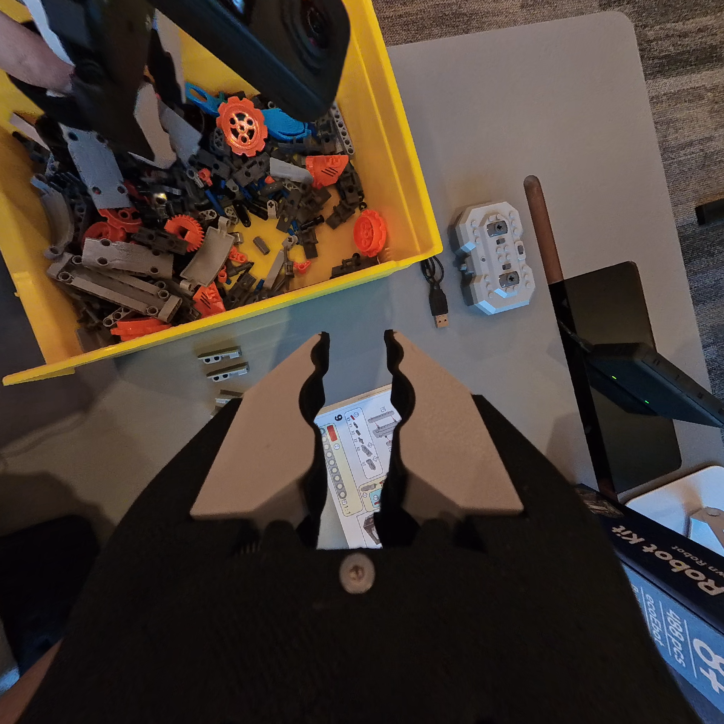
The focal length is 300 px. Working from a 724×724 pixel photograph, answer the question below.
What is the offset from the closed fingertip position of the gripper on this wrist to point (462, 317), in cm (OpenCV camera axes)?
(10.7, -3.4, 16.7)

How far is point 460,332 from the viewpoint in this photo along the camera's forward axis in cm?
32.1

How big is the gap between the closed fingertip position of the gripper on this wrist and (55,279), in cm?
24.5

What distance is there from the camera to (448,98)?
311 mm

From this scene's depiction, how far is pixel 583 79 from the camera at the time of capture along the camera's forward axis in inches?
13.09

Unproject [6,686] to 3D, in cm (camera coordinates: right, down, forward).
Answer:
(-26.9, 24.6, 23.0)

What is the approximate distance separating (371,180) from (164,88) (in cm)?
15.7

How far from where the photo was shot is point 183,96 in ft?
0.69

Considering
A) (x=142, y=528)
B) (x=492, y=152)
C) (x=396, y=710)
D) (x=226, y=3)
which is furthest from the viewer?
(x=492, y=152)

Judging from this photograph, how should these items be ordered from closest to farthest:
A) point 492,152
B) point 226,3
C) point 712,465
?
1. point 226,3
2. point 492,152
3. point 712,465

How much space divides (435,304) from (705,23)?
1.99m

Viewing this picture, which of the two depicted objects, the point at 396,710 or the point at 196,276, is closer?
the point at 396,710

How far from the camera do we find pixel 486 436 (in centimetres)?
8.1

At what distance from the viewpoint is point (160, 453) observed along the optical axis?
0.28m

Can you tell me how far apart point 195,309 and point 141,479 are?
0.543 ft

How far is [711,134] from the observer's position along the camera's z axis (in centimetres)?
120.4

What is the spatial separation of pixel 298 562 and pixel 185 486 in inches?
1.33

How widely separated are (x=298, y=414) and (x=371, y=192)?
256 millimetres

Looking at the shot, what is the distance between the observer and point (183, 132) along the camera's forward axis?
0.752ft

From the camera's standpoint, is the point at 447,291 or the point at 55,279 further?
the point at 447,291

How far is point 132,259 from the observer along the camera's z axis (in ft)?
0.78

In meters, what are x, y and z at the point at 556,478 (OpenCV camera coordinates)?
(0.045, 0.027, 0.070)

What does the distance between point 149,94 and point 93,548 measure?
1.137 feet

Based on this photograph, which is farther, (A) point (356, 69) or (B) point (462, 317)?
(B) point (462, 317)

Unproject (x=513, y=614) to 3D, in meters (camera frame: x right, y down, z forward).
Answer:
(0.023, 0.038, 0.046)

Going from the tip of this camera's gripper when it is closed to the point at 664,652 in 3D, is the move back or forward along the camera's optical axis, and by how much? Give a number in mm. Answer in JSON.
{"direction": "forward", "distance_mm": 65}

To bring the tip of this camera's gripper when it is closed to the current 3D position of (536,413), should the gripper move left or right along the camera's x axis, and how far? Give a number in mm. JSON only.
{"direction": "right", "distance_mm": 194}
